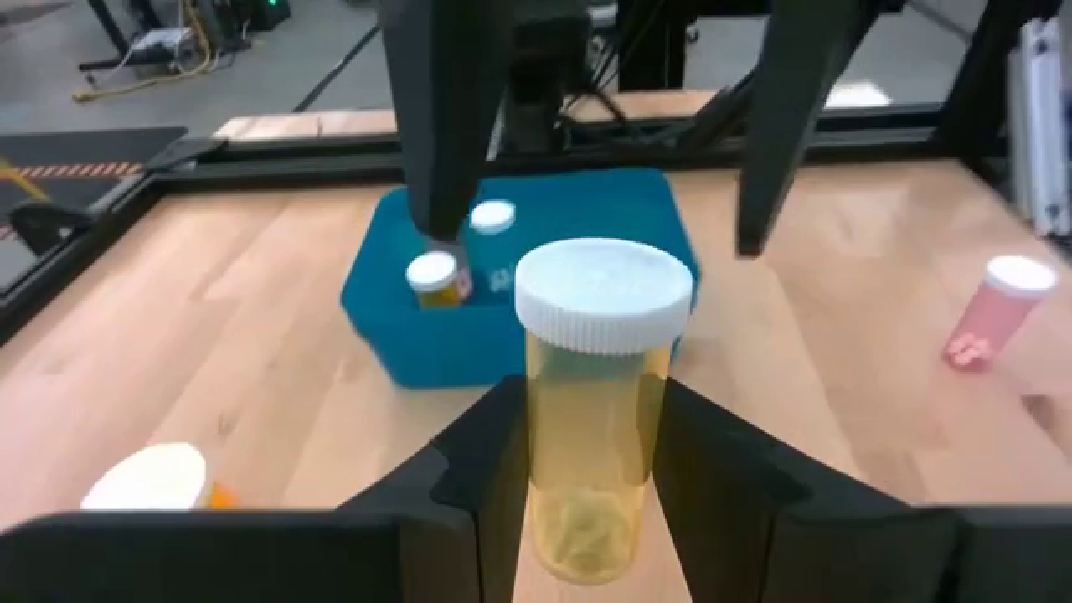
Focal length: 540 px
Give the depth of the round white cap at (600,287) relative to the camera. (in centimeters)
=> Estimated at 8.1 cm.
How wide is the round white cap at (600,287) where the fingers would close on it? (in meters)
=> Maybe 0.026 m.
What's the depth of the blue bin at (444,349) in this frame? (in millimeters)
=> 288 mm from the camera.
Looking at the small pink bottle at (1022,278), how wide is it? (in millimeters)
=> Roughly 25 mm.
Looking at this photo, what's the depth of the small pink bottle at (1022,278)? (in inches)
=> 10.1 in or so.
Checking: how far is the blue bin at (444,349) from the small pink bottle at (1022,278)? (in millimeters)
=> roughly 286 mm
